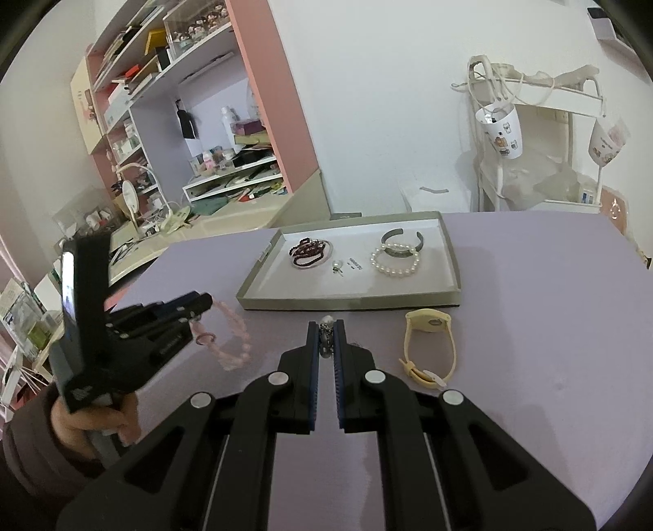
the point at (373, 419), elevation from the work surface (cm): 15.4
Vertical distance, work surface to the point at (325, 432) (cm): 0.0
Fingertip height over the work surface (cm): 12.5
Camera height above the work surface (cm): 22.8
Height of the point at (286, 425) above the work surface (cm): 15.9
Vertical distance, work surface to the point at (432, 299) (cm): 1.8
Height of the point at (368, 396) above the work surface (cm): 15.3
